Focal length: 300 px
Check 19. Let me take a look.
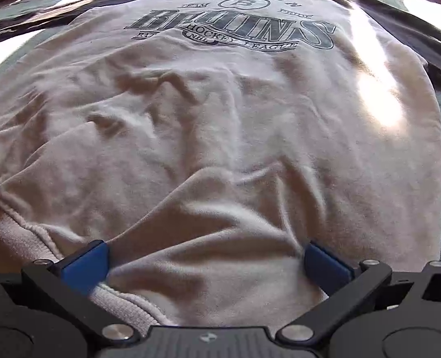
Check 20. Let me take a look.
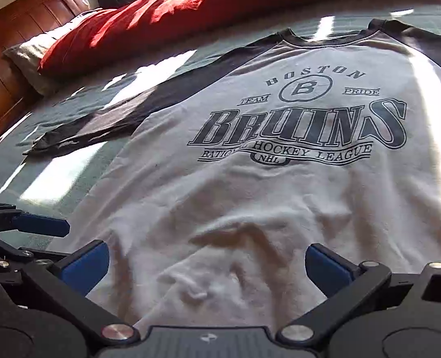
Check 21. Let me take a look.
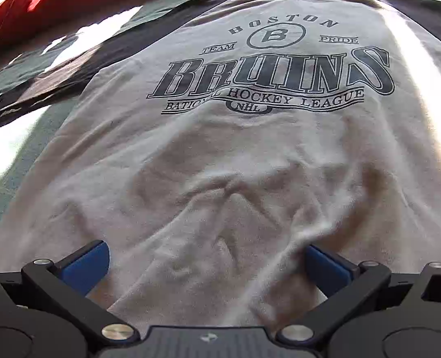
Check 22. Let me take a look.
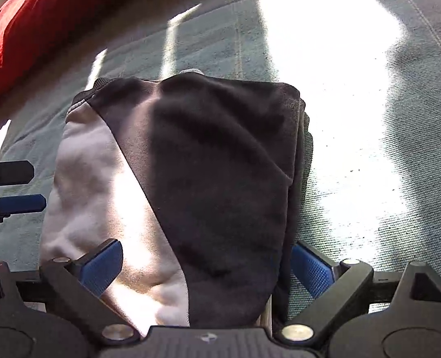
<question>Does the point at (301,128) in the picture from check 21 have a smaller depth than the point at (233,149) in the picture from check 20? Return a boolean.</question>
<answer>true</answer>
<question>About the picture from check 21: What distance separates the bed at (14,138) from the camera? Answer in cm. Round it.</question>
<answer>36</answer>
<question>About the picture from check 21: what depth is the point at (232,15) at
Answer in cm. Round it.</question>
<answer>36</answer>
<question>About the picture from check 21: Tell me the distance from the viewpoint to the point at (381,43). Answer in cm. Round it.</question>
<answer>24</answer>
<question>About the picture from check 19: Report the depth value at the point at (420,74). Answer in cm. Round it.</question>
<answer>21</answer>
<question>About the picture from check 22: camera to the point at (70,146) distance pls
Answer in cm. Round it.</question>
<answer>26</answer>
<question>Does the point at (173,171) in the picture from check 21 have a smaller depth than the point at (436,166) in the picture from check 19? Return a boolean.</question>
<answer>false</answer>
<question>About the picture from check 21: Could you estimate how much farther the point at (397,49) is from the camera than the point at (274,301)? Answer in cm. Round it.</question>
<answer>9</answer>
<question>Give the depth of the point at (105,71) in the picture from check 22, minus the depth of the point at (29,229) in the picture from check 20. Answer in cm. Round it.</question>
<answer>14</answer>
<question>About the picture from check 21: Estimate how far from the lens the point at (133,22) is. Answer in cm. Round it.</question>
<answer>51</answer>
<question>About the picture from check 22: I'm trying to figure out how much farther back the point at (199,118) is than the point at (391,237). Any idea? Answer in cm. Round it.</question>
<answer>6</answer>
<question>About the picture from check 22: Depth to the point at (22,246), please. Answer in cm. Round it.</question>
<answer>32</answer>
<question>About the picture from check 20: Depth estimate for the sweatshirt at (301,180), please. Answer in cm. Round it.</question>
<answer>23</answer>
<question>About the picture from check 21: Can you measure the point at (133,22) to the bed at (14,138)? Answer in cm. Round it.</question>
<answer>32</answer>
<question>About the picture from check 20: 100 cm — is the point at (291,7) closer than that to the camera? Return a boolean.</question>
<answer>true</answer>
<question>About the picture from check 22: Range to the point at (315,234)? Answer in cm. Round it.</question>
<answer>19</answer>
